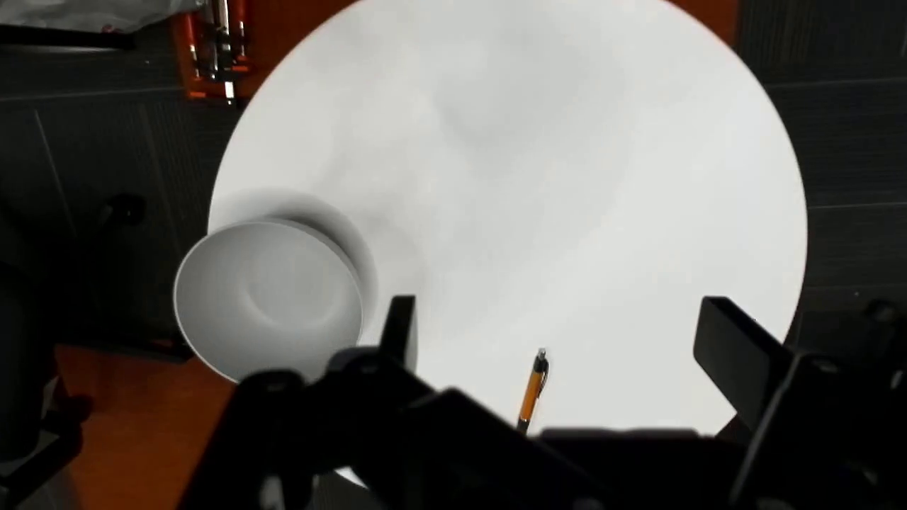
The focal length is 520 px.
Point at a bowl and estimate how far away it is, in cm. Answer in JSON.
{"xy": [277, 297], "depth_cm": 53.3}
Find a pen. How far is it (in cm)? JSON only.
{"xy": [533, 390], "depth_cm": 57.6}
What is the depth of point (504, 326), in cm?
55.0
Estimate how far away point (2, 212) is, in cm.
124.9
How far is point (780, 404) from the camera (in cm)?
9.4
